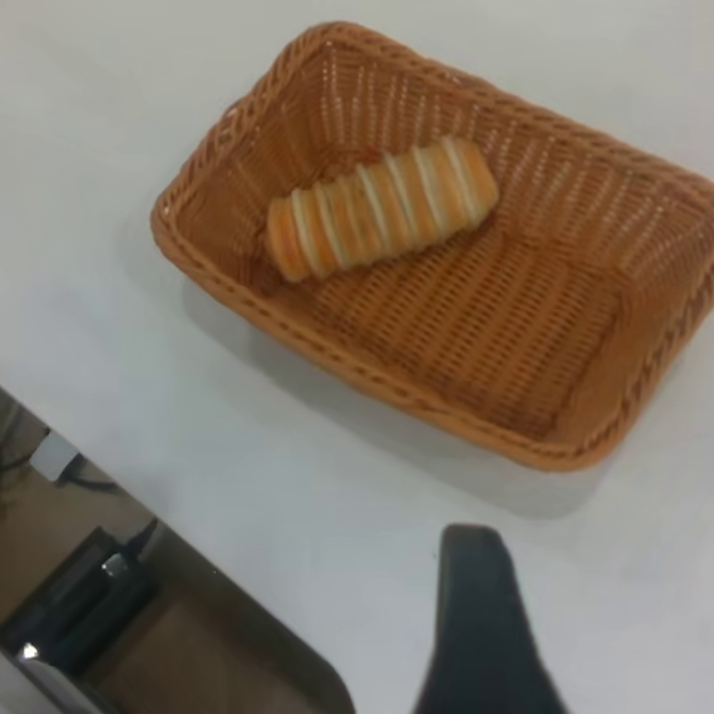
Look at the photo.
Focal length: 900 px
Operator: which is narrower irl: the bread or the basket seen at (527, 335)?
Robot: The bread
Operator: Is the bread found to the left or right of the basket seen at (527, 335) in this wrist-cam image?
Robot: Left
Operator: Up or down in the image: which way must the basket seen at (527, 335) move to reach the bread?
Robot: Up
